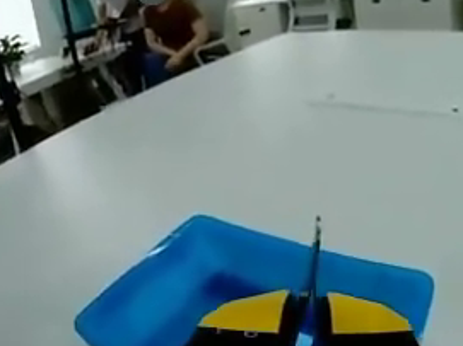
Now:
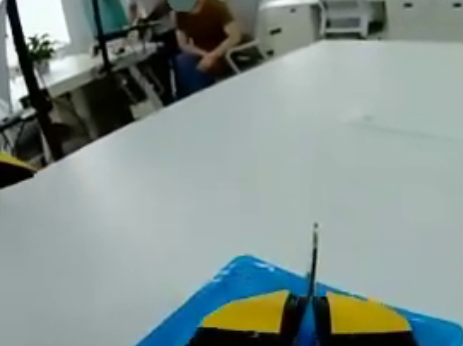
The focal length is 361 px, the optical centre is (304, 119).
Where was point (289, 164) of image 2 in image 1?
[258, 140]
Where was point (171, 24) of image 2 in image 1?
[140, 23]
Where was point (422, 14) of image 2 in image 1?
[391, 10]
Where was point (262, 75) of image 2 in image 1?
[231, 63]
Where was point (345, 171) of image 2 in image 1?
[315, 143]
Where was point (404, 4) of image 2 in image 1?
[372, 0]
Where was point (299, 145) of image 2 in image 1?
[268, 123]
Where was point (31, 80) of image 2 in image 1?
[0, 75]
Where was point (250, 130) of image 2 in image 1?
[219, 112]
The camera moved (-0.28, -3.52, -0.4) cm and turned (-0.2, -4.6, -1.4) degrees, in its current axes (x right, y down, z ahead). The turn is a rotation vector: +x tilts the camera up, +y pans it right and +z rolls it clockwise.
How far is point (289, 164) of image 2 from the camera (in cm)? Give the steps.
In image 1: (258, 140)
Lens distortion: small
Corrected for the turn = (258, 140) rotated by (0.2, 4.6, 1.4) degrees = (287, 138)
Shift in y = 138 - 164 = -26 px
Pixels from centre = 138 - 119 = 19 px
Depth = (focal length * move down - pixels from centre * move ahead) / shift = (361 * (-3.52) - 19 * (-0.4)) / (-26) = (-1270.72 - (-7.6)) / (-26) = -1263.12 / (-26) = 48.6 cm
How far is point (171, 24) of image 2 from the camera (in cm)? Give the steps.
In image 1: (140, 23)
Lens distortion: too large to triangulate
Depth by eye ≈ 222.9 cm
